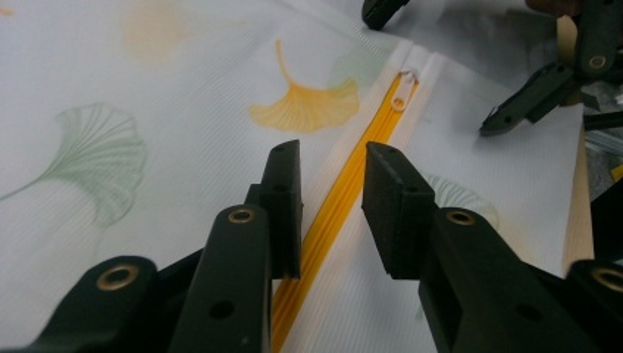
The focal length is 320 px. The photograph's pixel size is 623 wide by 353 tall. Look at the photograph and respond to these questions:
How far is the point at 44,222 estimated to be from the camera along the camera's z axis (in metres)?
0.111

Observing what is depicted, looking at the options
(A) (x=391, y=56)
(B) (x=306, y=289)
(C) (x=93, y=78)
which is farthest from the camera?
(A) (x=391, y=56)

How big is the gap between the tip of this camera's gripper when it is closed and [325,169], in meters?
0.028

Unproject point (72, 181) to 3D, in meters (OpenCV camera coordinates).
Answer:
(-0.090, 0.002, 0.119)

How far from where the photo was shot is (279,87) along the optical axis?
0.155 metres

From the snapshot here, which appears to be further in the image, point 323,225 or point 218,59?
point 218,59

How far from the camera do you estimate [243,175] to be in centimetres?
13.1

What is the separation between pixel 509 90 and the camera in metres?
0.183

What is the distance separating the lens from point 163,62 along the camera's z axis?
0.498 feet

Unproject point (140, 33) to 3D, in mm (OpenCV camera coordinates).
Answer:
(-86, -72, 159)

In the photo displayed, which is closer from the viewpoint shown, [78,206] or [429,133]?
[78,206]

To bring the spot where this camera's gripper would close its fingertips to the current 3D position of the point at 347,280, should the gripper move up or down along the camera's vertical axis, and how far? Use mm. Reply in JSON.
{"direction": "down", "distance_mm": 37}

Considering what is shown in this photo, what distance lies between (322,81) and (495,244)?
12.0 centimetres

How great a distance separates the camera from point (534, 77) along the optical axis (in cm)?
14.5

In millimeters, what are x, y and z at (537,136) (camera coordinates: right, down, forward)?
(119, -21, 167)

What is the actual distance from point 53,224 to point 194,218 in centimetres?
4.7

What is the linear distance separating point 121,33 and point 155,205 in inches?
3.83

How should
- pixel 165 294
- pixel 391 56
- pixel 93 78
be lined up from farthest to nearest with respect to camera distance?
pixel 391 56 > pixel 93 78 > pixel 165 294

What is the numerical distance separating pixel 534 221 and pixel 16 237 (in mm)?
204

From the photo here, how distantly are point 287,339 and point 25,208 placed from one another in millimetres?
103

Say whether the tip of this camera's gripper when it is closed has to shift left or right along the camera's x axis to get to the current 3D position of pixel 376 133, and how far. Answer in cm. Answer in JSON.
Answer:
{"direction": "right", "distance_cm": 2.1}

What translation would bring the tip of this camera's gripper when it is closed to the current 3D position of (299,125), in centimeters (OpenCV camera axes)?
(-1.6, -2.5, 3.5)

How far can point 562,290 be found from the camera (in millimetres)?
63

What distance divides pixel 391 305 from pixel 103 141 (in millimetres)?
129

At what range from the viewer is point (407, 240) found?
0.082m

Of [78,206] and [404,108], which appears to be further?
[404,108]

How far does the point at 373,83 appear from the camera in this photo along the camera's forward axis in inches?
6.57
